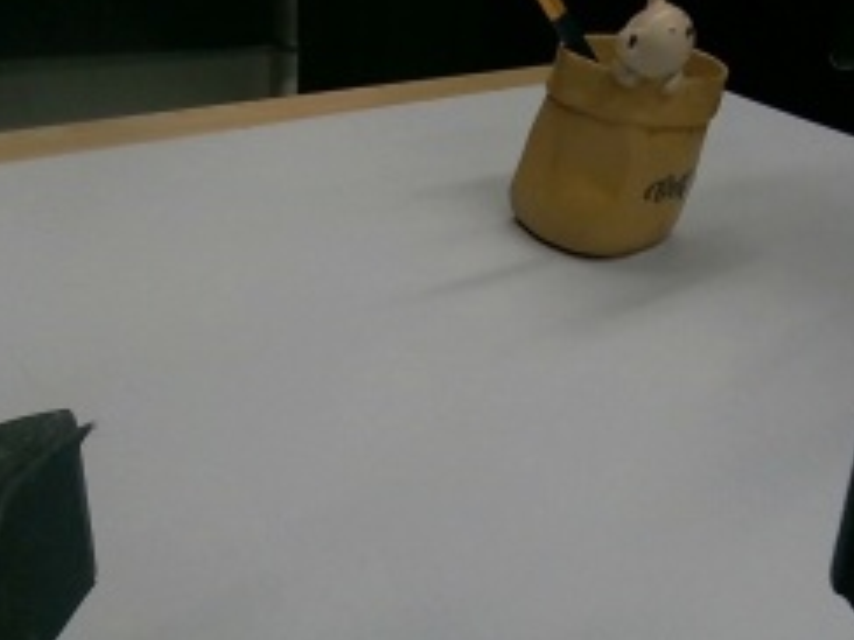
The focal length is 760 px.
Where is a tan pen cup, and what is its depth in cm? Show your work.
Pixel: (614, 148)
Edge pixels: (538, 120), (694, 172)
Span in pixels = √((694 - 538)² + (172 - 120)²) = 164 px
Physical span ≈ 7.1 cm
Depth = focal length × physical span / span in pixels = 760 × 7.1 / 164 = 32.9 cm
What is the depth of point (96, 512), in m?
0.198
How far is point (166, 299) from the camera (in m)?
0.284
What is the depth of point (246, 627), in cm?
17.6
